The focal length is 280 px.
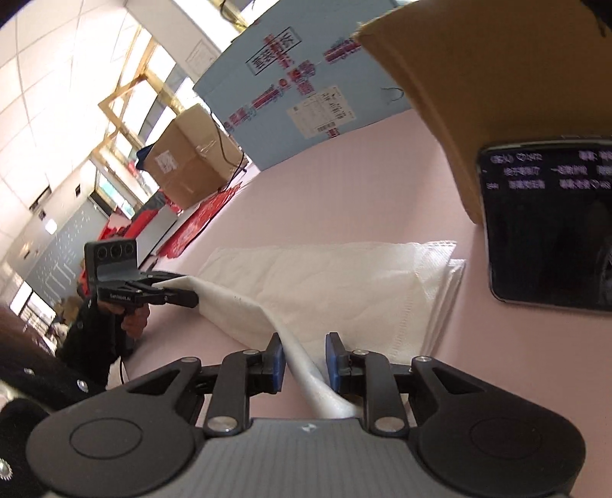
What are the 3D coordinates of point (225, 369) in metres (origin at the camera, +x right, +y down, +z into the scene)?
(-0.027, 0.032, 0.087)

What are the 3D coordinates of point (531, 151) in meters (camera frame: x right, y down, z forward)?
(0.095, -0.051, 0.086)

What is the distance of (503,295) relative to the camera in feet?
0.414

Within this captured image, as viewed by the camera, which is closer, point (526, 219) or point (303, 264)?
point (526, 219)

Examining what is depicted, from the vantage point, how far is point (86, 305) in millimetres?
345

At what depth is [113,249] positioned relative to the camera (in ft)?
1.124

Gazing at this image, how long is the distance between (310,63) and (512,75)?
445 mm

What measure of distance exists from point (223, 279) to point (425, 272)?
25.9 centimetres

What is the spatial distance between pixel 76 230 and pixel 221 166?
19.078ft

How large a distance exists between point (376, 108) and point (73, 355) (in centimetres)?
65.3

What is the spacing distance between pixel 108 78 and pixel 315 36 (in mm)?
3796

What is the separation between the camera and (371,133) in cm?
41.3

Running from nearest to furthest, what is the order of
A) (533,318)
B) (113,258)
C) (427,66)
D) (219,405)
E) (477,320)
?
(219,405), (427,66), (533,318), (477,320), (113,258)

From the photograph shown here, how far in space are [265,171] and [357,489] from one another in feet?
2.201

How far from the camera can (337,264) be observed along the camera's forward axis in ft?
0.783

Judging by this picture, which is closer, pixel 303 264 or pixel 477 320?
pixel 477 320

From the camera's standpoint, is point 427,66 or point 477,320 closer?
point 427,66

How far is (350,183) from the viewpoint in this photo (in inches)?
13.22

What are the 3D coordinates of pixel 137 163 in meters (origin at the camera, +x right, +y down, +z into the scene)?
(-0.711, -0.453, 0.982)

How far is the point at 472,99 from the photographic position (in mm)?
91

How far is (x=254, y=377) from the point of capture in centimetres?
9.9

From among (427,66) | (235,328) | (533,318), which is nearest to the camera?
(427,66)

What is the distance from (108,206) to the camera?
15.563 ft
